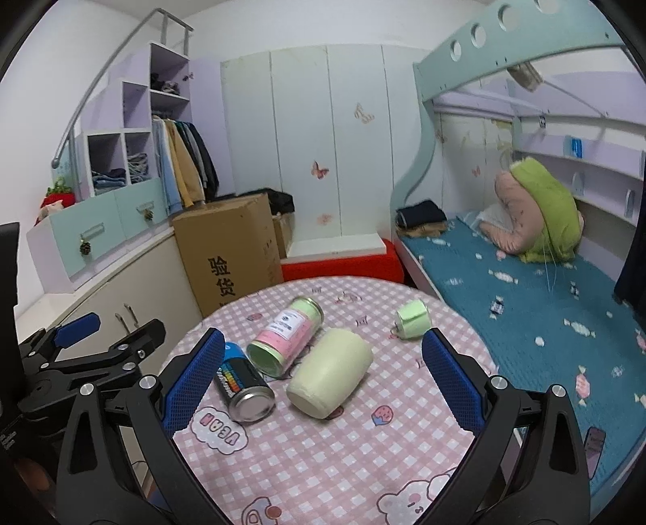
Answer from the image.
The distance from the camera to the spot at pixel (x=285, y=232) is 1607 millimeters.
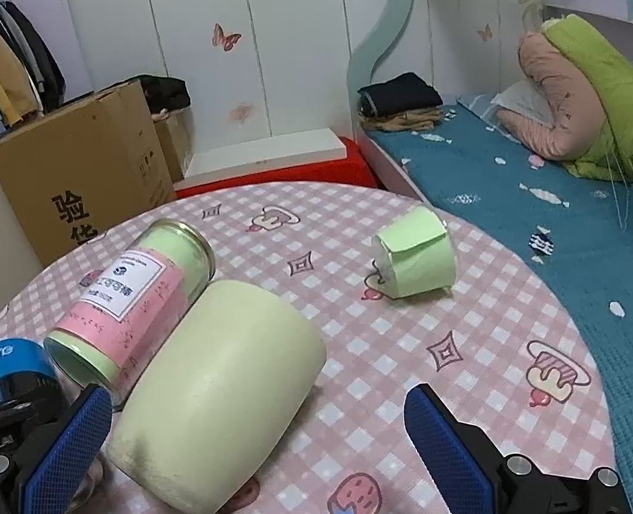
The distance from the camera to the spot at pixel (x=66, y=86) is 1201 millimeters.
